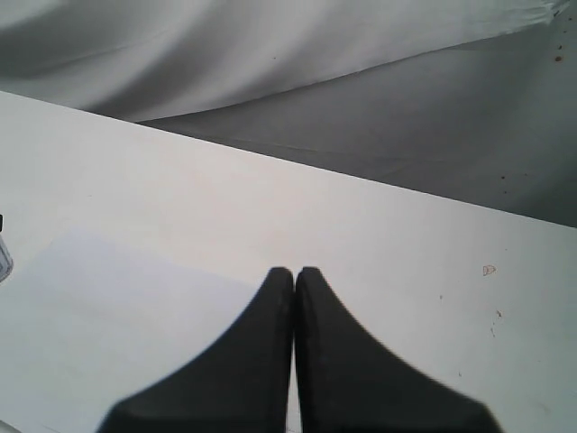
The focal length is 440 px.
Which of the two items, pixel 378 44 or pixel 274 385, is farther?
pixel 378 44

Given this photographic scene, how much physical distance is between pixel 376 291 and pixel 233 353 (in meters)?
0.485

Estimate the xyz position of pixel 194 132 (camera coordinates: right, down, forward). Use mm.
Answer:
(-251, -175, 1188)

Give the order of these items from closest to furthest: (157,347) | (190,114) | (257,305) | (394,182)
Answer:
1. (257,305)
2. (157,347)
3. (394,182)
4. (190,114)

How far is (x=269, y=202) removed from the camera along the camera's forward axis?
2.211 feet

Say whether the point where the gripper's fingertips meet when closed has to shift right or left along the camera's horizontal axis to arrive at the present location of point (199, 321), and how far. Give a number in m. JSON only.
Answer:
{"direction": "left", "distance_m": 0.100}

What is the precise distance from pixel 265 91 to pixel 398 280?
617 millimetres

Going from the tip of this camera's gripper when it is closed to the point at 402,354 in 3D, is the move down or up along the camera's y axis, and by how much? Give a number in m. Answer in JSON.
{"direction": "down", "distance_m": 0.130}

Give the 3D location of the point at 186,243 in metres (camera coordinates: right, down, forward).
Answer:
(-0.137, 0.061, 0.597)

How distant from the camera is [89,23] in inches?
40.58

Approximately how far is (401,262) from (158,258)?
313mm

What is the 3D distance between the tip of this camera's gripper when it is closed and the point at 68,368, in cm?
41.4

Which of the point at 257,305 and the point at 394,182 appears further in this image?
the point at 394,182

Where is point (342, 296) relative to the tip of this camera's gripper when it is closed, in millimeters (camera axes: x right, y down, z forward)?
(63, 84, 409)

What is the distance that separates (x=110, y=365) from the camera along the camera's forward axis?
0.449 metres

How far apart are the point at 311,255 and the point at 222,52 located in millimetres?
610

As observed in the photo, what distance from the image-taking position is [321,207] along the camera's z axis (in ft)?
2.182

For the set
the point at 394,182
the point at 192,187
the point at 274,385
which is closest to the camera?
the point at 274,385

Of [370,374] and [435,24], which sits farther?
[435,24]

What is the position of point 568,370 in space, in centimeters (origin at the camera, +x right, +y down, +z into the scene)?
(28.5, 17.6, 45.6)

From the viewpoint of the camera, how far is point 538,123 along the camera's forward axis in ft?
2.793

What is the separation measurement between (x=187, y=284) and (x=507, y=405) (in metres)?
0.359

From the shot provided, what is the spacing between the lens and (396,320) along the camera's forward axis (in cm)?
50.3

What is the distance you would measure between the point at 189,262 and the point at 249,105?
0.592 meters

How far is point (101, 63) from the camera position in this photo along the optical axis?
110.3 cm

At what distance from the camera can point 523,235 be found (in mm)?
618

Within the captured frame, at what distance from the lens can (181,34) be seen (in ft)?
3.234
